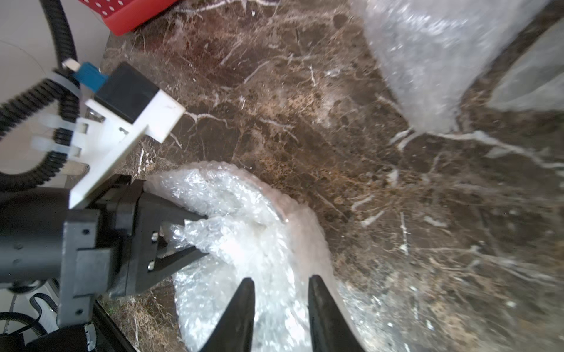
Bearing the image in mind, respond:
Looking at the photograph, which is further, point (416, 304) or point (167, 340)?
point (167, 340)

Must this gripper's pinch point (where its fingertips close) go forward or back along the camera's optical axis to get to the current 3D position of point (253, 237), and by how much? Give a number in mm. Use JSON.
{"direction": "forward", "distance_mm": 52}

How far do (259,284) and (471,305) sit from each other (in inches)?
6.53

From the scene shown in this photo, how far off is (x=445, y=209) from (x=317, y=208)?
10.9cm

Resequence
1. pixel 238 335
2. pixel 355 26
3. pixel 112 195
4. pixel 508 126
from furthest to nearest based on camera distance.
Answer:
pixel 355 26 → pixel 508 126 → pixel 112 195 → pixel 238 335

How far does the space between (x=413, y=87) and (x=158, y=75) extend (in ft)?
1.219

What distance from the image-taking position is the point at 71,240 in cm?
10.5

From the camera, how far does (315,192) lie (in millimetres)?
210

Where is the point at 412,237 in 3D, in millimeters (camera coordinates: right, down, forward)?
(115, 51, 173)

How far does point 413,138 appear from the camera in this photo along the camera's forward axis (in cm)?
18.0

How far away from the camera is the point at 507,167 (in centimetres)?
15.3

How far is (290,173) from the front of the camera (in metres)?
0.223

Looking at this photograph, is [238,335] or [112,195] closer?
[238,335]

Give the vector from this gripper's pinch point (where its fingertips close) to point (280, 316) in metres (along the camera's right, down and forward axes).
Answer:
(-0.001, 0.030, 0.026)

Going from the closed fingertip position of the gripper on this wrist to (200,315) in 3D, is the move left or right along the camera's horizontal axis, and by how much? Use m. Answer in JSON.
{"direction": "left", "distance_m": 0.064}

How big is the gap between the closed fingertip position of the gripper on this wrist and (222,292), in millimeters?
84

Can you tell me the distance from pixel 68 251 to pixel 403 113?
0.259m

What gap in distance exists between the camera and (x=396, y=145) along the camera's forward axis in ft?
0.606

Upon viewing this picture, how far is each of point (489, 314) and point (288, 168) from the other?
0.198 meters

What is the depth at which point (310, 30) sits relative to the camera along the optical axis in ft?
0.758

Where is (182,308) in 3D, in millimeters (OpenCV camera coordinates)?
(-81, 103, 162)

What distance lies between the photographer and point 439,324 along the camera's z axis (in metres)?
0.159

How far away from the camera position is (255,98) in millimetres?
252

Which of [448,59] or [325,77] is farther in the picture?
[325,77]

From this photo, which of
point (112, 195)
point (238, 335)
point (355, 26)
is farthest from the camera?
point (355, 26)

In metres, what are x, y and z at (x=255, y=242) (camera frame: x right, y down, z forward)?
(-0.019, 0.046, 0.145)

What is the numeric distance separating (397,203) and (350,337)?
14.8 centimetres
